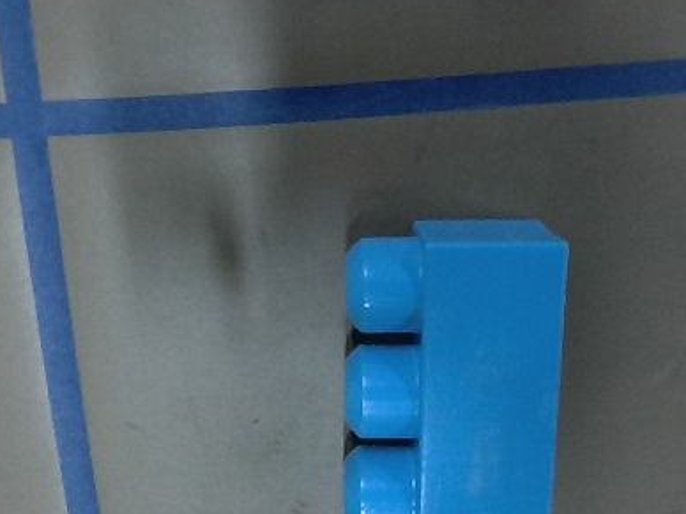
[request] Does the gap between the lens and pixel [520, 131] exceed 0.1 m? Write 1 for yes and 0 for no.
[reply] 1
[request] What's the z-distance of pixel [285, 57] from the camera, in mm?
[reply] About 212 mm.
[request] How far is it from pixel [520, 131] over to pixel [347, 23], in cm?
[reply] About 5.4 cm.
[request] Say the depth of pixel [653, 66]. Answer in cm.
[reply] About 21.5 cm.
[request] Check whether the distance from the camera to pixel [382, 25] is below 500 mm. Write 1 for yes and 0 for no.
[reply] 1
